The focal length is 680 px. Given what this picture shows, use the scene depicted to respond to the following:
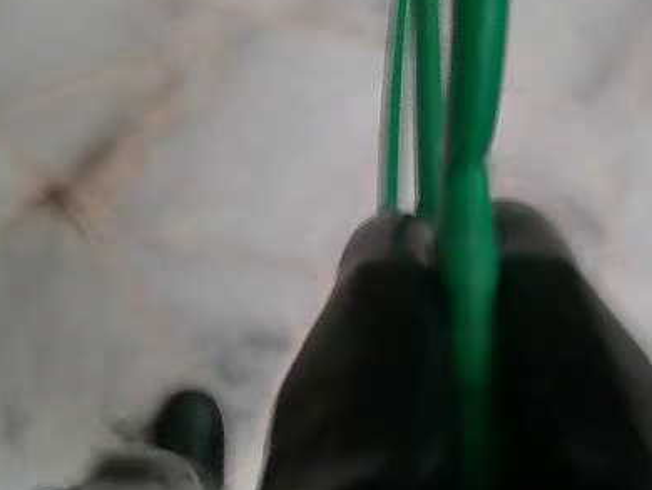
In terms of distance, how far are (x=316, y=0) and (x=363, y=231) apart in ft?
2.016

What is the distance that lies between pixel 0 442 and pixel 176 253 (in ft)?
0.750

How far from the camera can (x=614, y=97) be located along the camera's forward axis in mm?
716

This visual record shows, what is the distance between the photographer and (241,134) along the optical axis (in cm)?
64.3

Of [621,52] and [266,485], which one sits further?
[621,52]

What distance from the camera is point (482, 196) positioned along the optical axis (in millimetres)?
70

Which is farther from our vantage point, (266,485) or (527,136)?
(527,136)

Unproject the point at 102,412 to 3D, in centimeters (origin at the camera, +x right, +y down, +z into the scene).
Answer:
(-20.3, 15.2, 63.8)

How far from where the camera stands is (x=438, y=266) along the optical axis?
69mm

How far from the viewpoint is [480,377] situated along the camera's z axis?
0.063m

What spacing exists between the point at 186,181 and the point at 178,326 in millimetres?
136

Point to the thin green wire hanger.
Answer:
[467,35]

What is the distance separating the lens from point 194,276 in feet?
2.107

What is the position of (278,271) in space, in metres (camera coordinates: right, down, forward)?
(-0.044, 0.025, 0.651)

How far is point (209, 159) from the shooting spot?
0.640 meters

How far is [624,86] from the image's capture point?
2.369 ft

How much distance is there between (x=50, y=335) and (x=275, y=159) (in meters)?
0.259
